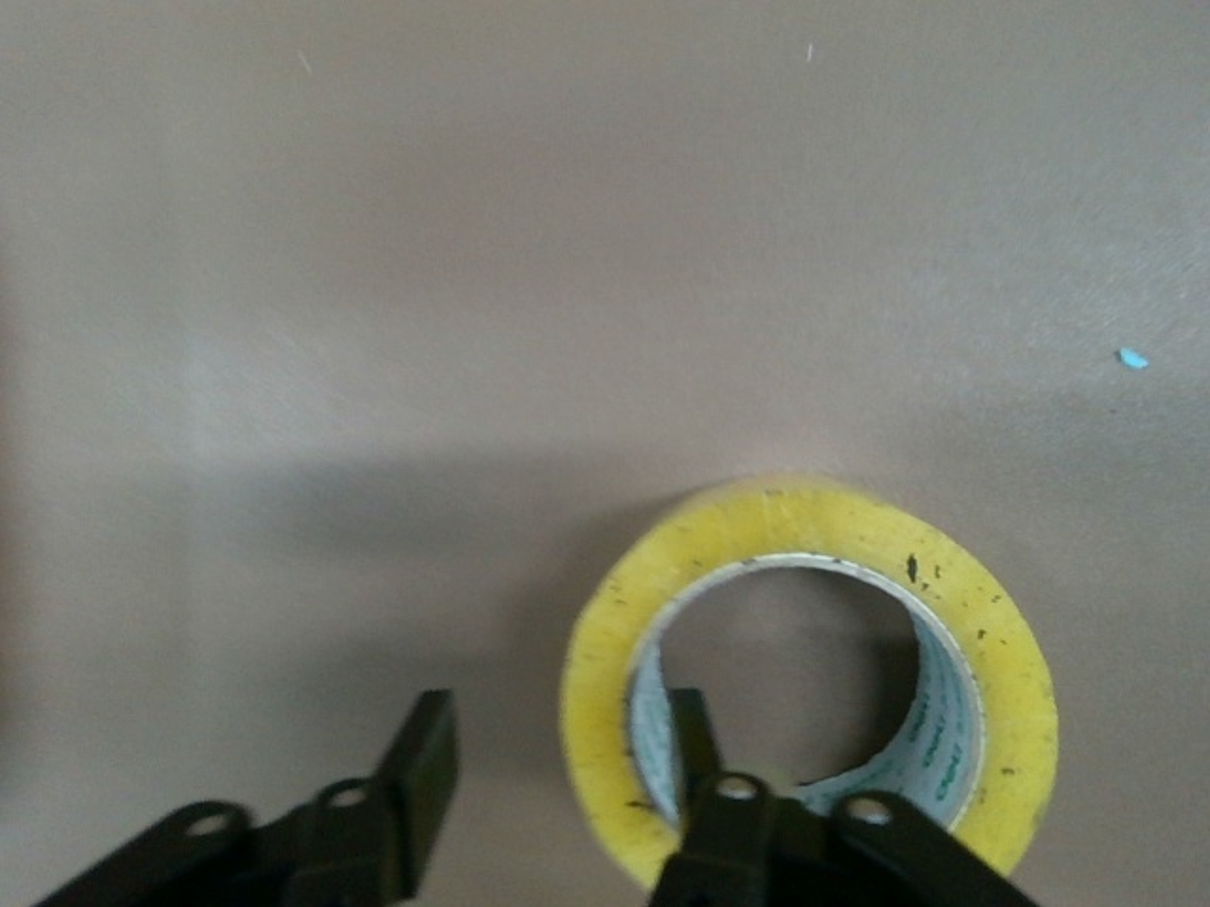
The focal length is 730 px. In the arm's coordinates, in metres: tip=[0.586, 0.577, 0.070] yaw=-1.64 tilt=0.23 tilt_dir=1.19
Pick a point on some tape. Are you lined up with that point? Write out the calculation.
Tape: pixel (813, 683)
Going straight down, the gripper lands at: (561, 722)
Offset right in the picture ≈ 0.058 m
Offset up in the picture ≈ -0.006 m, ignoring height (the point only appears above the landing spot because of the viewpoint)
Picture right, in the arm's axes = (cos(yaw), sin(yaw)) = (cos(-1.64), sin(-1.64)) = (-0.069, -0.998)
Picture up, in the arm's axes = (-sin(yaw), cos(yaw)) = (0.998, -0.069)
Move = offset right × picture right + offset up × picture up = 0.058 × (-0.069, -0.998) + (-0.006) × (0.998, -0.069) = (-0.010, -0.057) m
New position = tip + move = (0.586, 0.577) + (-0.010, -0.057) = (0.576, 0.520) m
Distance to move = √((-0.010)² + (-0.057)²) = 0.058 m
Lined up (within 0.02 m)? 0.058 ≥ 0.02, so no
